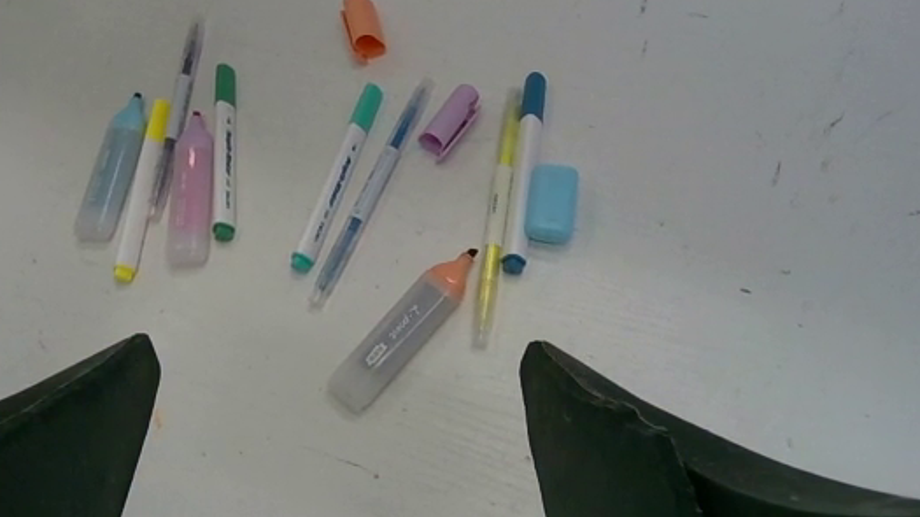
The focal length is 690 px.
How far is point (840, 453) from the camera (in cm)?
30.0
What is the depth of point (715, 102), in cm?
37.5
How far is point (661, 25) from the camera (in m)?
0.401
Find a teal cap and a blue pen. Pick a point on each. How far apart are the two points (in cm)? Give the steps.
Teal cap: at (368, 106), depth ≈ 41.0 cm
Blue pen: at (388, 162), depth ≈ 39.4 cm
Gap across the image ≈ 3.8 cm
Depth gap = 41.0 - 39.4 = 1.6 cm
Straight-line distance = sqrt(gap across the image^2 + depth gap^2) = sqrt(3.8^2 + 1.6^2) = 4.1 cm
